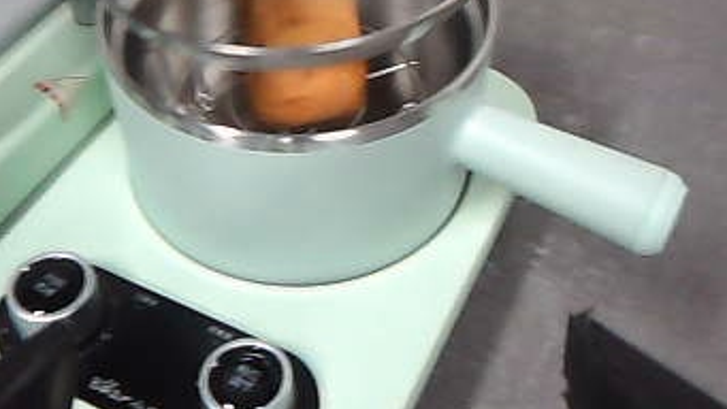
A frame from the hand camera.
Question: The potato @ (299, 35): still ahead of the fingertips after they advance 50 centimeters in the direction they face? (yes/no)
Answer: no

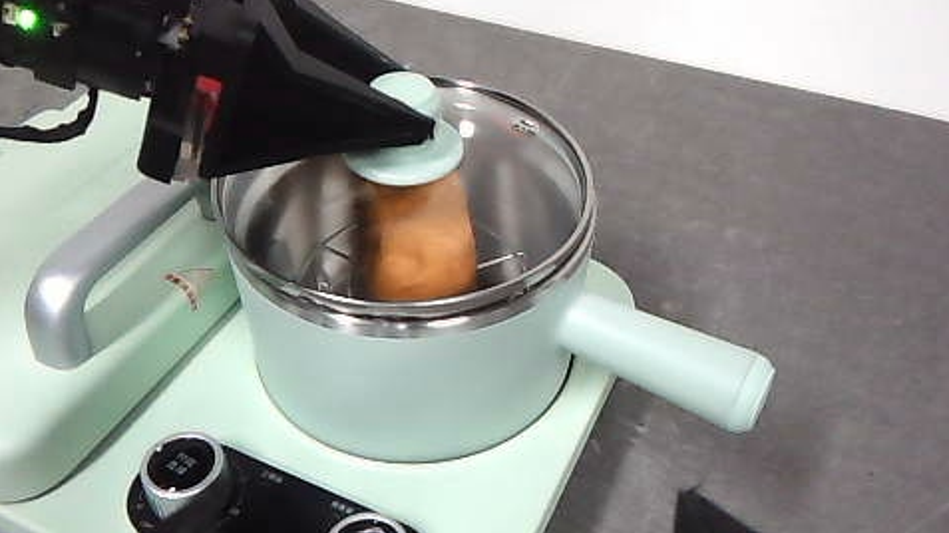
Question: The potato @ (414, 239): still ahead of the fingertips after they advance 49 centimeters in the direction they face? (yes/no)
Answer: no

